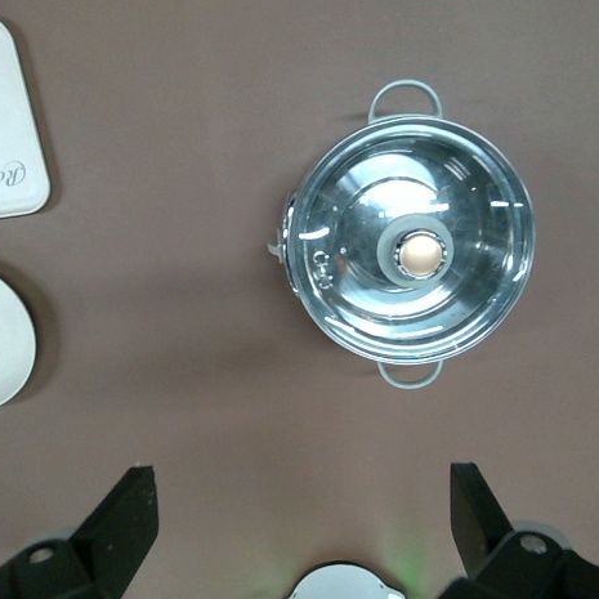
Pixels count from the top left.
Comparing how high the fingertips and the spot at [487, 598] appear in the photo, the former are higher.
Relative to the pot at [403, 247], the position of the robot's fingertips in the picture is lower.
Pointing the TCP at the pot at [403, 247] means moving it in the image up.
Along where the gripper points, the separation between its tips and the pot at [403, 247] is 280 millimetres.
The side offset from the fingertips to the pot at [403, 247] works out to 72 millimetres right.
